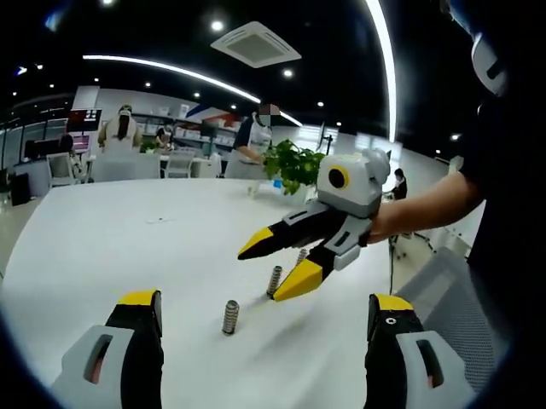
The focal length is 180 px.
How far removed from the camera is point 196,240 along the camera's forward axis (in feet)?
1.31

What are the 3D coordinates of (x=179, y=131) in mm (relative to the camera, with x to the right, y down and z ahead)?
(-2552, -2265, 4301)

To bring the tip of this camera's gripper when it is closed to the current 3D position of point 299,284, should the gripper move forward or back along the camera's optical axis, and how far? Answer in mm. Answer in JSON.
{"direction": "forward", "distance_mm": 29}

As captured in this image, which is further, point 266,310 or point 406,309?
point 266,310

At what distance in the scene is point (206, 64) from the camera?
2.74 meters

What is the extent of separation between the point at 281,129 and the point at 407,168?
4.16m

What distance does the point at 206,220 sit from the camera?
1.735 feet

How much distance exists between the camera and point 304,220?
0.678ft

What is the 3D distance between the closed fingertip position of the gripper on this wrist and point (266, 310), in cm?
15.7

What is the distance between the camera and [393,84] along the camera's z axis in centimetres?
157.5

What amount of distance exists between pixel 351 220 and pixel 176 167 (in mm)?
3104

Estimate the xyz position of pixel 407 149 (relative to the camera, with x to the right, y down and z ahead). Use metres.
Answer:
(3.779, -1.703, 3.670)

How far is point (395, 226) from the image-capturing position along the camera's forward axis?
0.21 metres

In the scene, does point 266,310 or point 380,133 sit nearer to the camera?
point 266,310

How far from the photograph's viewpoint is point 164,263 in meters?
0.28

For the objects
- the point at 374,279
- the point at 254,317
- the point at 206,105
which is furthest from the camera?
the point at 206,105

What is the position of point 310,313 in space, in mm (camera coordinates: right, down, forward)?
(66, 163, 248)

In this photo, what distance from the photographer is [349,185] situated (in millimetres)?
183

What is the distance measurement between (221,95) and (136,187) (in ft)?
16.99

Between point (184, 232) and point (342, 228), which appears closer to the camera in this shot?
point (342, 228)

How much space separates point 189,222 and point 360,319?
0.48 metres

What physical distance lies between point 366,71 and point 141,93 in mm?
5209

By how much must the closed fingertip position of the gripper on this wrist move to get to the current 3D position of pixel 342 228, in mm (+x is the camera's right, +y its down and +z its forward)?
(77, -39, 72)

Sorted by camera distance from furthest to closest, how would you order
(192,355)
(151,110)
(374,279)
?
1. (151,110)
2. (374,279)
3. (192,355)

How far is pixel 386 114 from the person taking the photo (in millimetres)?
3147

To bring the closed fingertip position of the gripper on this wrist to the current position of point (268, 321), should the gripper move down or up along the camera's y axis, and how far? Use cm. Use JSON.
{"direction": "down", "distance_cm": 9.8}

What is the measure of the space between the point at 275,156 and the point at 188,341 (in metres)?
0.87
